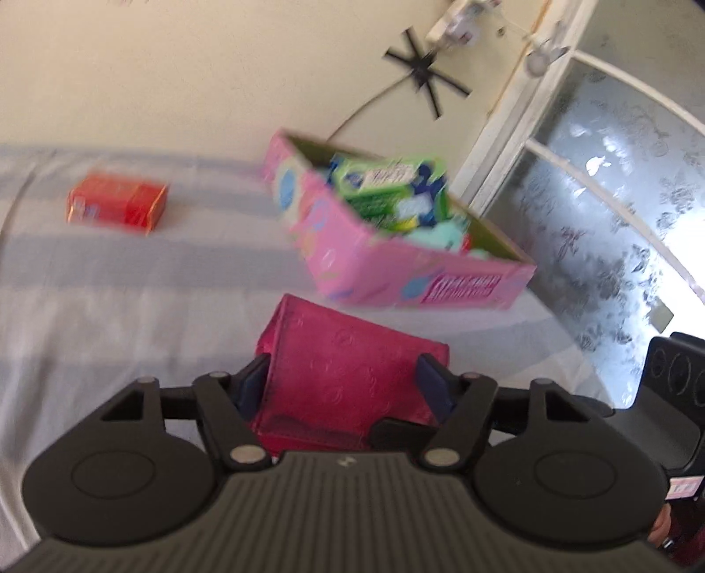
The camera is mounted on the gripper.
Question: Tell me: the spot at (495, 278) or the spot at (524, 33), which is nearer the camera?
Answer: the spot at (495, 278)

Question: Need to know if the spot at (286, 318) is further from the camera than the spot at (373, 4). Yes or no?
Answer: no

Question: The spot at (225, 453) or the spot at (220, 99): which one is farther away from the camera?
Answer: the spot at (220, 99)

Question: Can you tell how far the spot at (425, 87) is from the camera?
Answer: about 52.9 cm

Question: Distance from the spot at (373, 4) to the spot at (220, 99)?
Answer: about 28.3 cm

